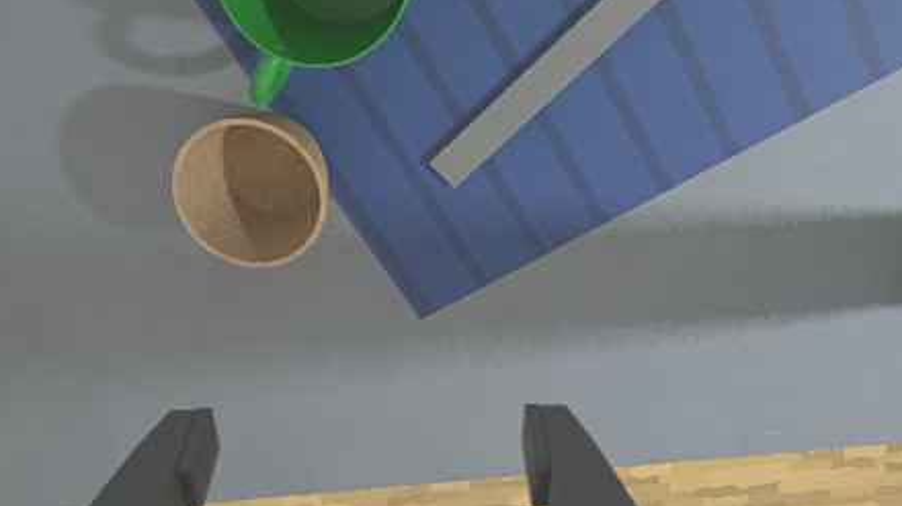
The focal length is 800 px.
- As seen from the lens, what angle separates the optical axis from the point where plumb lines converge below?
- 24 deg
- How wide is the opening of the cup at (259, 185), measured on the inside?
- 7.6 centimeters
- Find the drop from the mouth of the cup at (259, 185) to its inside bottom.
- 5.0 centimeters
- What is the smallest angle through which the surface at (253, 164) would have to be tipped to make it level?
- 0 deg
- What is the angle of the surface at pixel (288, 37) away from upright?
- 3 deg
